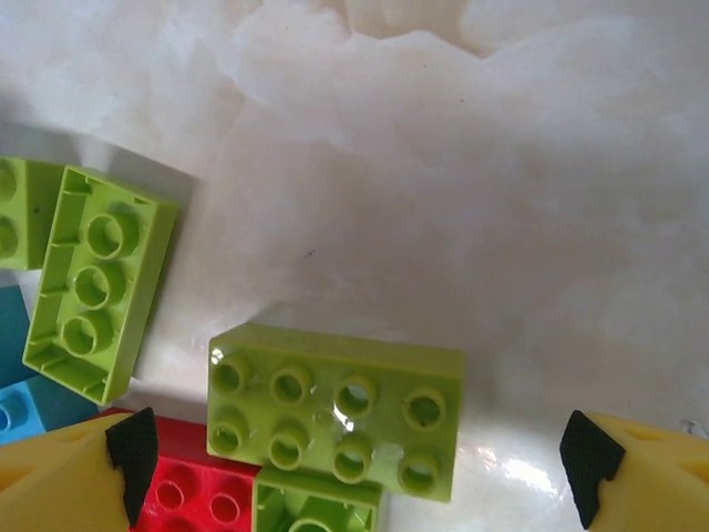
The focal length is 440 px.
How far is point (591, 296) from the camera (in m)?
0.106
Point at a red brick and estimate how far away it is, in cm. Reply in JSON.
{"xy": [205, 499], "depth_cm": 11.9}
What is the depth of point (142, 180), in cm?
13.2
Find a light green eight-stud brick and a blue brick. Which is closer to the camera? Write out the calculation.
Light green eight-stud brick: pixel (332, 409), depth: about 10.7 cm
Blue brick: pixel (17, 410), depth: about 12.8 cm
Comparison: 10.7 < 12.8
Answer: light green eight-stud brick
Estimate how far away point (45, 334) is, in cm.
13.5
